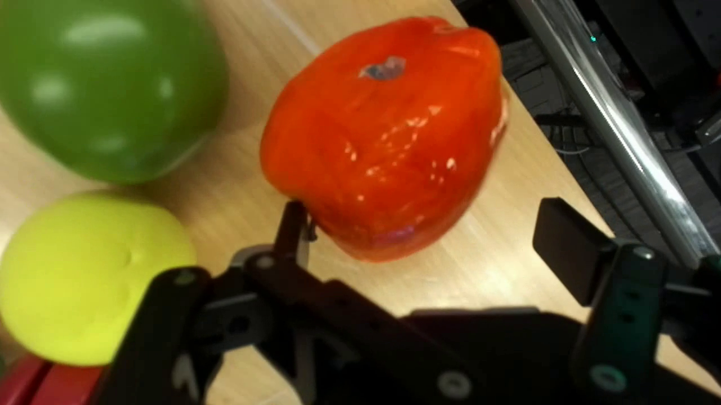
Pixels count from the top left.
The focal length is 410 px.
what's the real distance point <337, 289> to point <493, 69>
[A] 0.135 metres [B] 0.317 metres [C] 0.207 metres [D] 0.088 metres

D

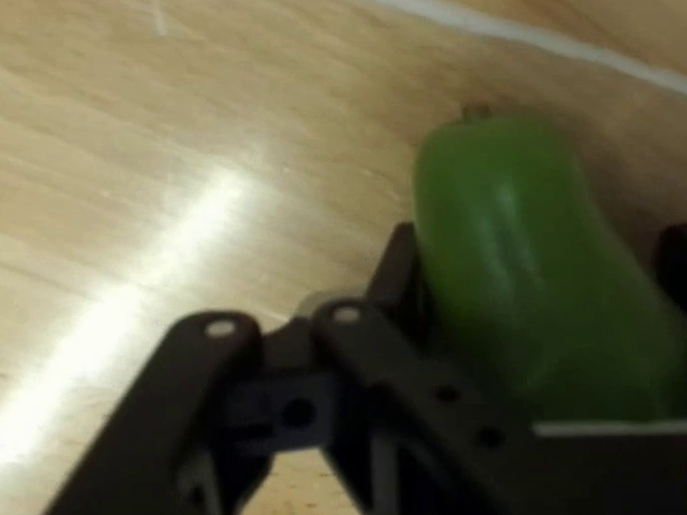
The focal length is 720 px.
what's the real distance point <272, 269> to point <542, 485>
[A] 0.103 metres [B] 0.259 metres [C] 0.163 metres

A

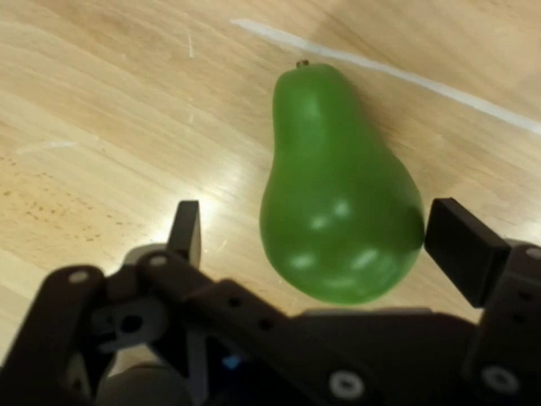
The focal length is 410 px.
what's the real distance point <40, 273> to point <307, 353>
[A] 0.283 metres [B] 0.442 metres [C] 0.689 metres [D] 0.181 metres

A

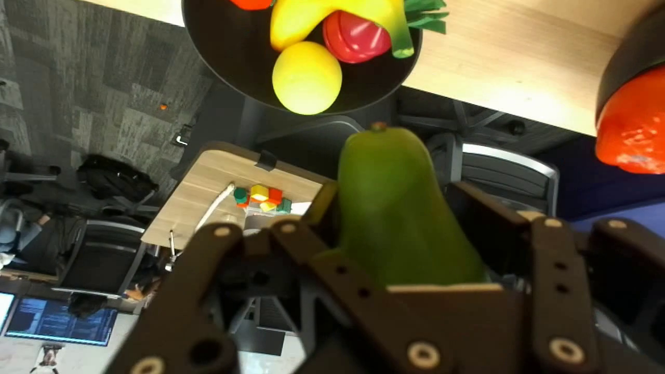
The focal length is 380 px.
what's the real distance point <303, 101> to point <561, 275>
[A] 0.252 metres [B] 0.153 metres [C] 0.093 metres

A

